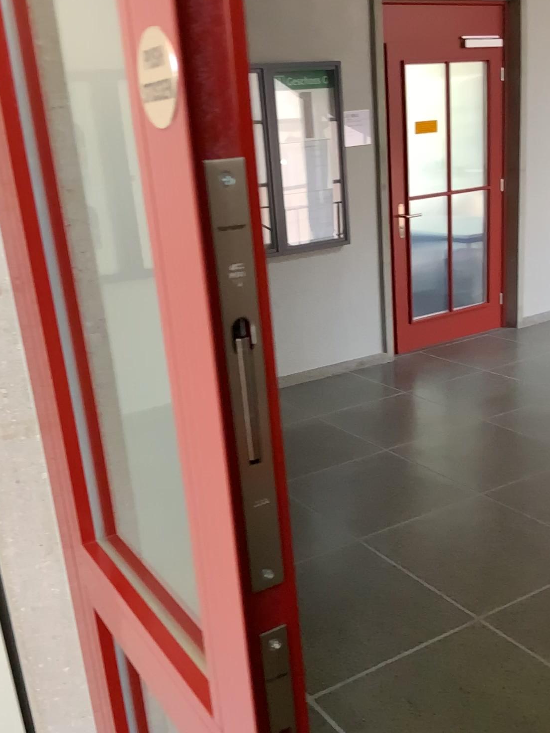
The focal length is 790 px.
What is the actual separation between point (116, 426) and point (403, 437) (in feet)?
10.7

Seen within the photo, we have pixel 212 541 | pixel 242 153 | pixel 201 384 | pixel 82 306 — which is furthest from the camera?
pixel 82 306

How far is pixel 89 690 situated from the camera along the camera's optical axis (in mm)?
1177

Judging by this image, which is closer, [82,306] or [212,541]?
[212,541]

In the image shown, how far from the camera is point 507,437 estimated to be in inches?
163

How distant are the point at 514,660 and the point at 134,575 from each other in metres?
1.81

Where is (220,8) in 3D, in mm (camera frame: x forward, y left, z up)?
(478, 32, 211)

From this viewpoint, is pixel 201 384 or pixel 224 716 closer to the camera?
pixel 201 384

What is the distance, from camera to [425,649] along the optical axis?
8.16 feet

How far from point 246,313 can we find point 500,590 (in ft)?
8.22

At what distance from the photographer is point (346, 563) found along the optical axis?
304cm

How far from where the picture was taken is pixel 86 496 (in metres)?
1.02

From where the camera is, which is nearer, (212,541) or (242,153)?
(242,153)

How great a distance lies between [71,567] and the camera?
1.02m

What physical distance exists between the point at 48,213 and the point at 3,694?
838mm

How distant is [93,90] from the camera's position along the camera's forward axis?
116 centimetres

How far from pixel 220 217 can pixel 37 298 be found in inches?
19.8

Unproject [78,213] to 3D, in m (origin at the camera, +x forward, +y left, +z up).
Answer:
(1.11, 0.27, 0.21)

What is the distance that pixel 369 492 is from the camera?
362cm

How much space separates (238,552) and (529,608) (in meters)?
2.33

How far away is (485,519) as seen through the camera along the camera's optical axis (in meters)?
3.28

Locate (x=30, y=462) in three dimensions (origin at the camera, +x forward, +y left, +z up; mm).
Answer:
(1119, 344, -136)

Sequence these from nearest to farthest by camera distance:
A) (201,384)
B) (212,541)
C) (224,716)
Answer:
(201,384), (212,541), (224,716)
